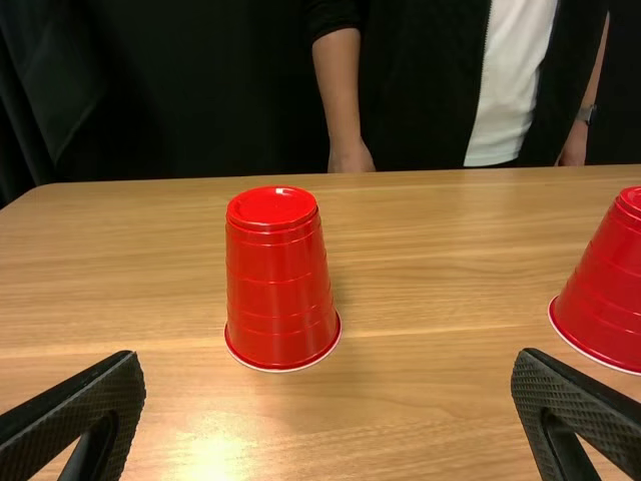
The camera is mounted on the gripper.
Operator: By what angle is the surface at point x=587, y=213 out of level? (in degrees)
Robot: 0
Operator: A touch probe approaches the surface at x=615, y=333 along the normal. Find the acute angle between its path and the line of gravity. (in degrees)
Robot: 82
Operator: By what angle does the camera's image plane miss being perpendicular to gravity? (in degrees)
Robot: 59
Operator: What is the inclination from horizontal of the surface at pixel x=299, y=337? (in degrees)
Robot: 81
